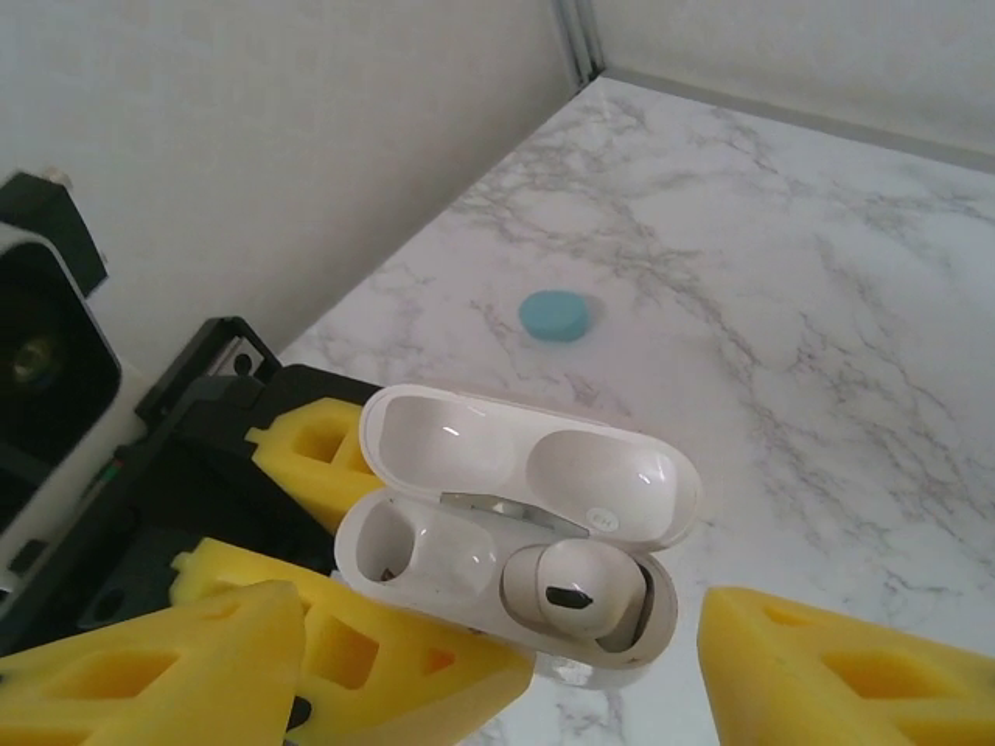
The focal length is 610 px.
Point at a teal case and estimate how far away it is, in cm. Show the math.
Location: (555, 316)
Endpoints: (520, 316), (588, 316)
Size in the image = 588 - 520 = 68 px
Physical size ~ 5.9 cm
Distance = focal length * physical size / size in the image = 610 * 5.9 / 68 = 52.9 cm
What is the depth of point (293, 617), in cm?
8.9
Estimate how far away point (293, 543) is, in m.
0.151
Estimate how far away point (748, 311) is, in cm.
48.0
